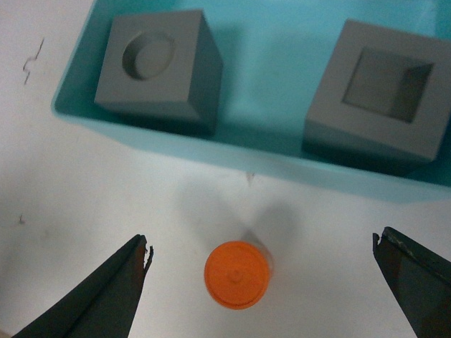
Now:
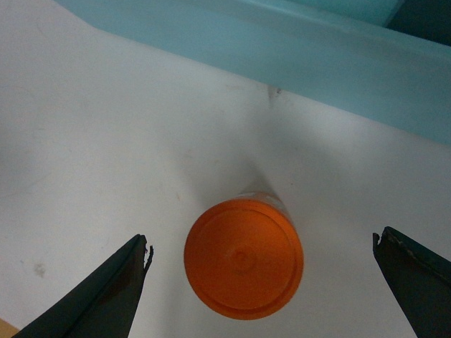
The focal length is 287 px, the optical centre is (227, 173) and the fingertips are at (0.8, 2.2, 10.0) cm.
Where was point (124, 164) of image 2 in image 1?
[157, 233]
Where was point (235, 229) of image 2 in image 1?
[231, 258]
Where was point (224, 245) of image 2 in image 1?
[225, 268]
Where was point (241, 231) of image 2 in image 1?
[234, 259]
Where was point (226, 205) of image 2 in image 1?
[224, 245]
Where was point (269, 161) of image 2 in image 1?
[254, 221]
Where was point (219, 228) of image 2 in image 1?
[222, 259]
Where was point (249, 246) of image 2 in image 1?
[240, 267]
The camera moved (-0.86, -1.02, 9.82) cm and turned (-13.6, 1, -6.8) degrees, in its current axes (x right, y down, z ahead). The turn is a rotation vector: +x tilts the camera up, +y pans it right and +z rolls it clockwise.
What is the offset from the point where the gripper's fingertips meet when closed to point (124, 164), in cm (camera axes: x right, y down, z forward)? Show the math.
Match in image 1: (157, 233)
Lens distortion: small
Without the rotation = (157, 233) rotated by (13.6, -1, 6.8) degrees = (150, 155)
Parallax in x = 150 - 124 = 26 px
Pixels from centre = 150 - 227 = -77 px
Depth = (focal length * move right - pixels from centre * move ahead) / parallax = (287 * (-0.86) - (-77) * 9.82) / 26 = (-246.82 - (-756.14)) / 26 = 509.32 / 26 = 19.6 cm
Right of the camera = (x - centre x) * depth / focal length = (124 - 227) * 19.6 / 287 = -7.0 cm
Down from the camera = (y - centre y) * depth / focal length = (164 - 173) * 19.6 / 287 = -0.6 cm
From the fingertips = (right, down, depth) - fingertips = (-7.0, -0.6, 19.6) - (0.8, 2.2, 10.0) = (-7.8, -2.8, 9.6) cm
Between the fingers? no
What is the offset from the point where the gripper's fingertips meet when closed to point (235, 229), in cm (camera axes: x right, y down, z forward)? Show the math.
Match in image 1: (231, 258)
Lens distortion: small
Without the rotation = (231, 258) rotated by (13.6, -1, 6.8) degrees = (220, 187)
Parallax in y = 187 - 229 = -42 px
Pixels from centre = 187 - 173 = 14 px
Depth = (focal length * move down - pixels from centre * move ahead) / parallax = (287 * (-1.02) - 14 * 9.82) / (-42) = (-292.74 - 137.48) / (-42) = -430.22 / (-42) = 10.2 cm
Right of the camera = (x - centre x) * depth / focal length = (235 - 227) * 10.2 / 287 = 0.3 cm
Down from the camera = (y - centre y) * depth / focal length = (229 - 173) * 10.2 / 287 = 2.0 cm
From the fingertips = (right, down, depth) - fingertips = (0.3, 2.0, 10.2) - (0.8, 2.2, 10.0) = (-0.5, -0.2, 0.2) cm
Between the fingers? yes
